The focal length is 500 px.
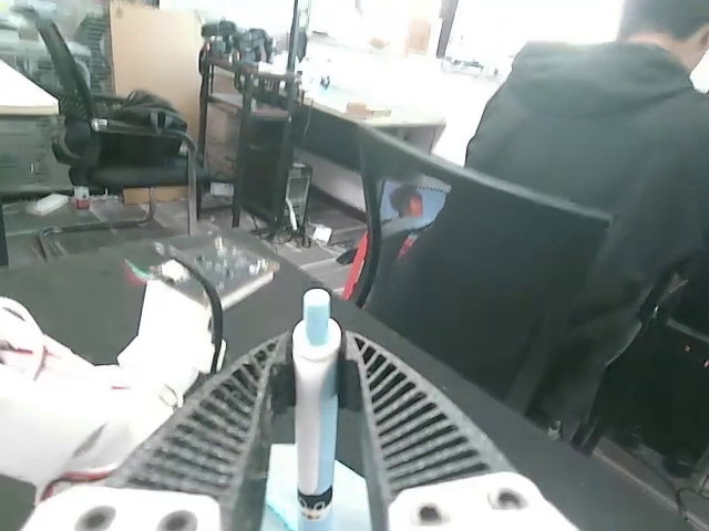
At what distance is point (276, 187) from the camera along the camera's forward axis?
243.4 cm

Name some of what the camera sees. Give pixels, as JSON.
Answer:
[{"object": "upright pen", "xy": [316, 404]}]

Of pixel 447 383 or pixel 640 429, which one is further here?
pixel 640 429

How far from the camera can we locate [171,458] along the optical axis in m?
0.085

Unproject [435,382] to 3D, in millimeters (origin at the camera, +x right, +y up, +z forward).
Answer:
(93, -129, 531)

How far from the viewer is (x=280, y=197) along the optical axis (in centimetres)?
244.4

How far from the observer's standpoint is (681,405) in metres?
1.413

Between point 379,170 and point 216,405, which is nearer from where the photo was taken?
point 216,405

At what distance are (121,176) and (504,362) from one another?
173.2 cm

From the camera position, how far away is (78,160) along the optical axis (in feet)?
6.510

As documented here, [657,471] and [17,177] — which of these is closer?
[657,471]

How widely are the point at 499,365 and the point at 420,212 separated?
0.285 m

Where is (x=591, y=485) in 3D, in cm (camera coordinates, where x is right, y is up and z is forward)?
(21.4, -19.8, 44.4)

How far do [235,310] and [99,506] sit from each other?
0.531 meters

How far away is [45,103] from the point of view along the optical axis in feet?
4.497

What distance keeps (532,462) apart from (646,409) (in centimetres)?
126.7

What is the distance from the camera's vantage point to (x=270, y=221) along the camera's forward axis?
2.493 metres

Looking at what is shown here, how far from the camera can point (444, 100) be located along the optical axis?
260.2 centimetres
